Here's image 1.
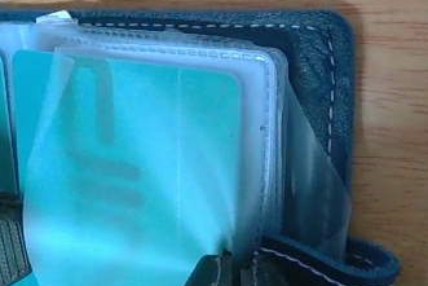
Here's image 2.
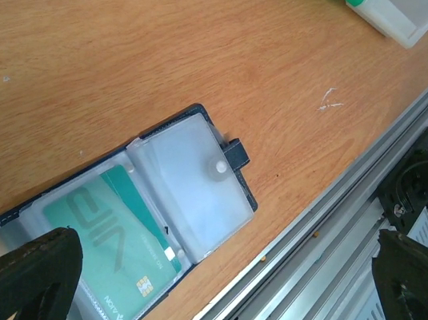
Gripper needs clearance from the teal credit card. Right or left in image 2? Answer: right
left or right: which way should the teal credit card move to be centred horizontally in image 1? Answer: right
